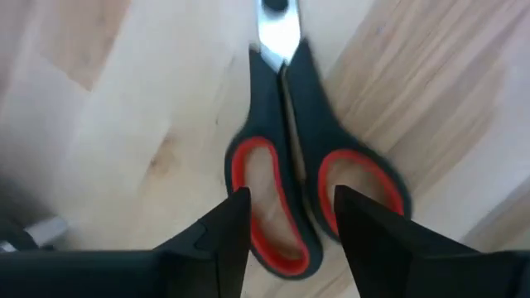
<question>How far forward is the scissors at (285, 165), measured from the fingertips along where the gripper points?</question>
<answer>Around 0.013 m.</answer>
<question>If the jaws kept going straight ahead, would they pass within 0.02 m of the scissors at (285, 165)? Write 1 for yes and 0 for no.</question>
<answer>1</answer>
